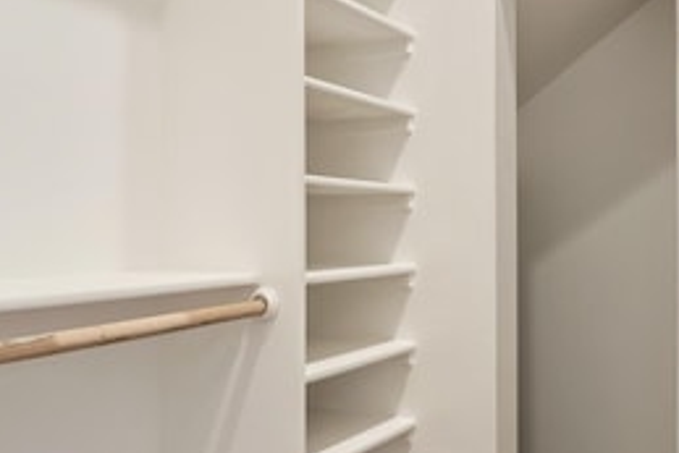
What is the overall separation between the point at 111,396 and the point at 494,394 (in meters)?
0.93

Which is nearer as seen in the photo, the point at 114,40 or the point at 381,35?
the point at 114,40

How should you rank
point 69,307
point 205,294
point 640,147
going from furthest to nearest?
point 640,147
point 205,294
point 69,307

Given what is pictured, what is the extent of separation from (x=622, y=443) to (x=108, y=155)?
2.08m

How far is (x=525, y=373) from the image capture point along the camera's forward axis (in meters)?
2.92

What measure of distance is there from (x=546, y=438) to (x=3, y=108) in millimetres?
2246

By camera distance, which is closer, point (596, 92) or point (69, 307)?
point (69, 307)

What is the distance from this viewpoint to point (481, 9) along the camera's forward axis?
1.96 m

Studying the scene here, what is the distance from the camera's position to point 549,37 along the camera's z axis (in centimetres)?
261

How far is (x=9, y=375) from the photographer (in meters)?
1.38

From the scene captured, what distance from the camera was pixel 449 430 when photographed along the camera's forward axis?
1.97 m

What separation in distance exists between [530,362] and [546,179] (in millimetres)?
705

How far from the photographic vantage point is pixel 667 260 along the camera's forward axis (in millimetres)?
2642

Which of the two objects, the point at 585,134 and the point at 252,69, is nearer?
the point at 252,69

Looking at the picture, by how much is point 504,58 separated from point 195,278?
3.40ft

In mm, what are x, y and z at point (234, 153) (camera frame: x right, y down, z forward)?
(-212, -145, 1601)

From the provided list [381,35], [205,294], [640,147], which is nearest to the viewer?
[205,294]

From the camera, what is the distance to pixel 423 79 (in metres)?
2.03

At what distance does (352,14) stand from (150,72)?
496 mm

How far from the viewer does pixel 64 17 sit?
1.53 metres

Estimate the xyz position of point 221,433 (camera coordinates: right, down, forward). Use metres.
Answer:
(-0.25, 0.44, 1.59)

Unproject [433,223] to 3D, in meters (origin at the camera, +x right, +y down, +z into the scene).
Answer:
(0.25, 0.00, 2.01)

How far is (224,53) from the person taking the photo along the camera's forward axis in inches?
64.1
